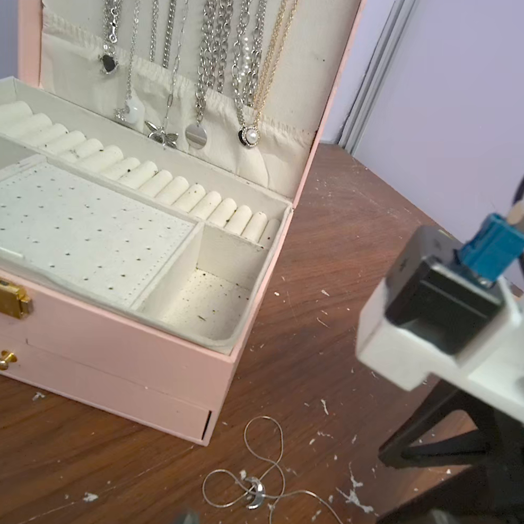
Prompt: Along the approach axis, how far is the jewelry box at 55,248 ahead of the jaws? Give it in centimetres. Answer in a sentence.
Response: The approach depth from the fingertips to the jewelry box at 55,248 is about 12.6 centimetres.

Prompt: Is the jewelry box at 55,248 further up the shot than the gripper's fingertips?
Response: Yes.

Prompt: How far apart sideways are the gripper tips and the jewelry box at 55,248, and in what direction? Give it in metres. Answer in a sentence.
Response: The left-right offset of the jewelry box at 55,248 with respect to the end effector is 0.138 metres to the left.

